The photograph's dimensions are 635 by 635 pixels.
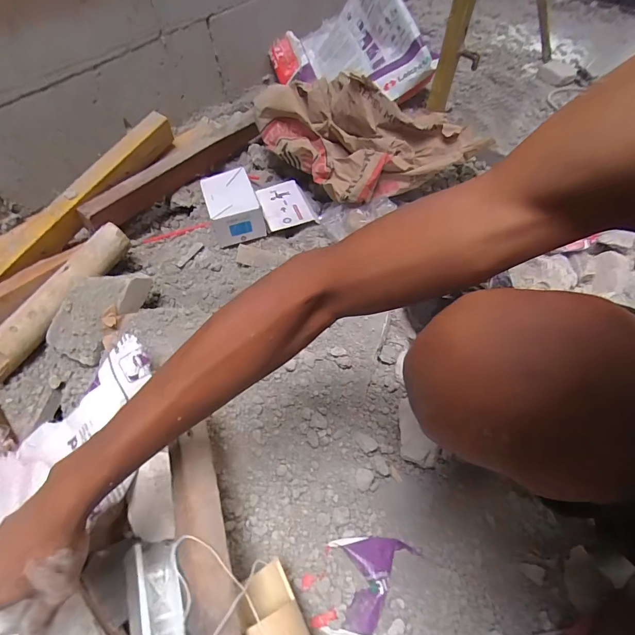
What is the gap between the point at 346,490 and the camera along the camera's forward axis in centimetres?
49.8

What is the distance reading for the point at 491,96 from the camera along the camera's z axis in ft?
3.27

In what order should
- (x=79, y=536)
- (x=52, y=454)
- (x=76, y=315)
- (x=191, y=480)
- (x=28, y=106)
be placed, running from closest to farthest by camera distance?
(x=79, y=536)
(x=191, y=480)
(x=52, y=454)
(x=76, y=315)
(x=28, y=106)

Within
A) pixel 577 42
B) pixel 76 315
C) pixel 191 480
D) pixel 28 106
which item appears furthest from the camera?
pixel 577 42

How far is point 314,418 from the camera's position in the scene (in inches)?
21.25

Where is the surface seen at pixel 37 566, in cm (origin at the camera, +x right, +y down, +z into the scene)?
(-20.6, 18.3, 27.2)

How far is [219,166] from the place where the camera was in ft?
3.03

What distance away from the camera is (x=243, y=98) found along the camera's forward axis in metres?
1.03

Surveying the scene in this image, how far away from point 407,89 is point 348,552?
3.276ft

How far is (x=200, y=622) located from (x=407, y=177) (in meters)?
0.74

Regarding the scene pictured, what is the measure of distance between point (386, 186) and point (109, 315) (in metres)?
0.56

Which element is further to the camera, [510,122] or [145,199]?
[510,122]

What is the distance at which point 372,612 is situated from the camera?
0.42 meters

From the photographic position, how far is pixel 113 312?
22.92 inches

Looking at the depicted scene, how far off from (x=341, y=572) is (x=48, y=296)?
592mm

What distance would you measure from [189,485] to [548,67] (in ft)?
4.34

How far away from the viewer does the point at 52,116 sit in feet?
2.40

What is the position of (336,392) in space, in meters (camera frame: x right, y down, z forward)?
(0.029, 0.113, 0.557)

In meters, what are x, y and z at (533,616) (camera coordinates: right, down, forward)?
(0.262, 0.363, 0.448)

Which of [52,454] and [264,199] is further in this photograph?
[264,199]

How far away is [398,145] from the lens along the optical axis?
0.76 metres

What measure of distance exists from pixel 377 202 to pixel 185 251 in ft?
1.31

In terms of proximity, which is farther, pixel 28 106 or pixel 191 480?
pixel 28 106
